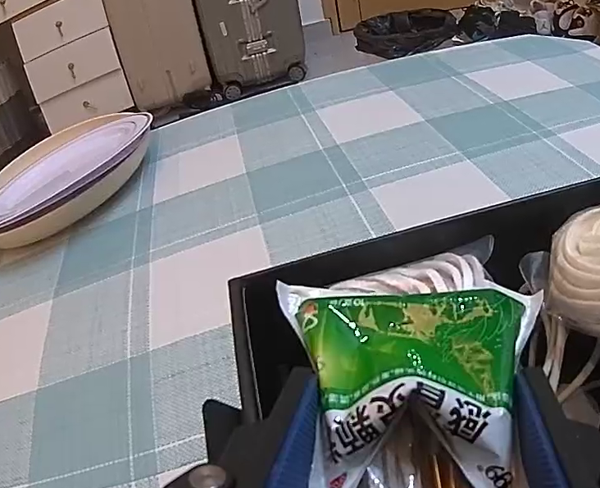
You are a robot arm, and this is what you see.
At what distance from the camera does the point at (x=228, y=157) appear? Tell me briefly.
The depth is 15.9in.
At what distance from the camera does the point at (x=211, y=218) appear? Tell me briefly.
The depth is 13.3in.
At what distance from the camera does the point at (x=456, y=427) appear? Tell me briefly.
The depth is 4.0in.
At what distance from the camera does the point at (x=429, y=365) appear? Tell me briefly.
The depth is 4.5in.
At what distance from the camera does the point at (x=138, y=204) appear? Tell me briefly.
The depth is 14.9in.
